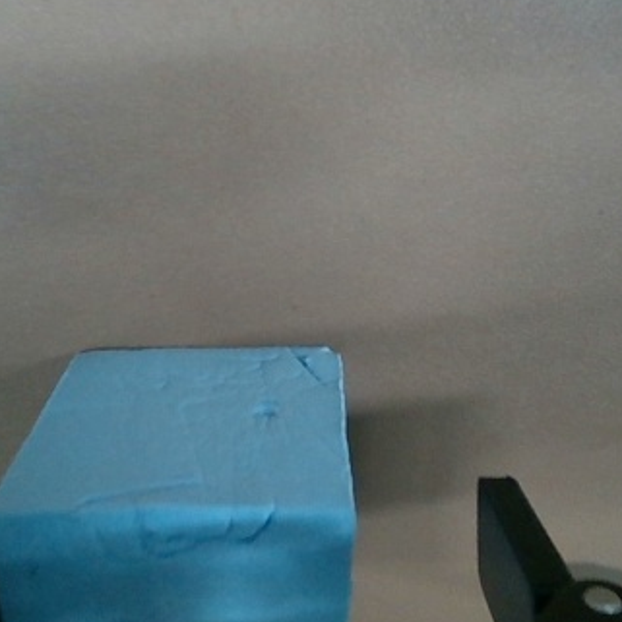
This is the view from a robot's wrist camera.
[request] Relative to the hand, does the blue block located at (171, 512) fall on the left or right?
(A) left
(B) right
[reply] A
